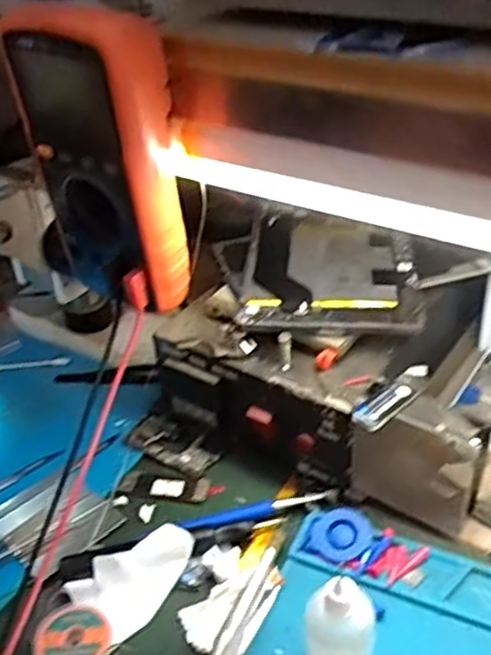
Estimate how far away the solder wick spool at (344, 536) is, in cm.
45.9
